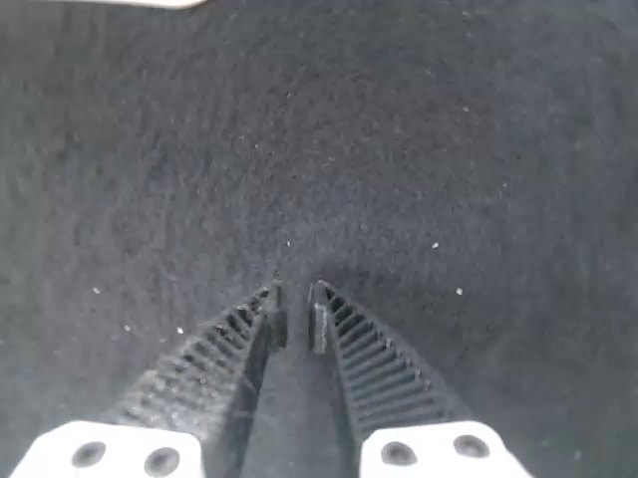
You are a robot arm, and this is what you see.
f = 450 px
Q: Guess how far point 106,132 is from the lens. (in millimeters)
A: 147 mm
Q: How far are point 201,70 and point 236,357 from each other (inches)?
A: 3.7 in
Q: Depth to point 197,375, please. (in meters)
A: 0.093 m
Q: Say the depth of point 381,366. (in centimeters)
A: 9.7 cm
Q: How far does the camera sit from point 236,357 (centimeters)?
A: 9.8 cm
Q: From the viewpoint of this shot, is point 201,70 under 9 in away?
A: yes
